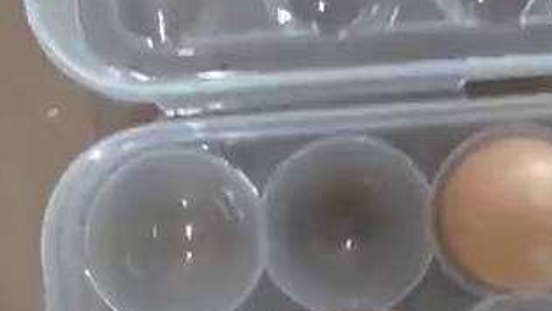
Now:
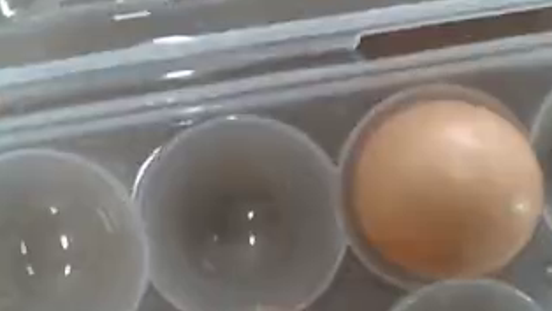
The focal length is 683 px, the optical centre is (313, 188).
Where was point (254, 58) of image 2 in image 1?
[374, 90]
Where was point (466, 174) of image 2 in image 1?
[545, 201]
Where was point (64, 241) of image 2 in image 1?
[193, 230]
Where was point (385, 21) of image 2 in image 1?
[487, 69]
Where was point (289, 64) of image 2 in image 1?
[403, 97]
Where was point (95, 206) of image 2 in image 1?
[224, 202]
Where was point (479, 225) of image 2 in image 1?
out of view
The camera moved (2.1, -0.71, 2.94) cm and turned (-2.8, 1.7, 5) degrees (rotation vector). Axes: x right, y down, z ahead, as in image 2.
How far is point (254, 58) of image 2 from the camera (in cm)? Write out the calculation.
In image 1: (374, 90)
Lens distortion: small
Corrected for the turn = (374, 90) rotated by (2.8, -1.7, -5) degrees = (344, 52)
Shift in x = 344 - 254 = 90 px
Pixels from centre = 344 - 313 = 31 px
Depth = (focal length * move right - pixels from centre * move ahead) / shift = (683 * 2.1 - 31 * 2.94) / 90 = (1434.3 - 91.14) / 90 = 1343.16 / 90 = 14.9 cm
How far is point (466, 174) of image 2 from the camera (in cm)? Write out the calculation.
In image 1: (545, 201)
Lens distortion: small
Corrected for the turn = (545, 201) rotated by (2.8, -1.7, -5) degrees = (522, 148)
Shift in x = 522 - 466 = 56 px
Pixels from centre = 522 - 313 = 209 px
Depth = (focal length * move right - pixels from centre * move ahead) / shift = (683 * 2.1 - 209 * 2.94) / 56 = (1434.3 - 614.46) / 56 = 819.84 / 56 = 14.6 cm
